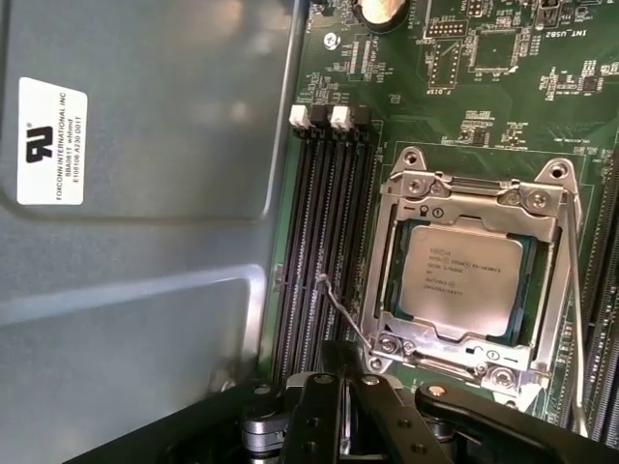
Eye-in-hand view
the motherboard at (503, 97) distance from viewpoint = 150 millimetres
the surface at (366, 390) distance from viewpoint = 110 millimetres
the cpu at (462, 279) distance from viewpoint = 151 millimetres
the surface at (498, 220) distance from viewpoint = 145 millimetres
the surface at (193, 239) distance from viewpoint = 148 millimetres
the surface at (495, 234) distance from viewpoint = 146 millimetres
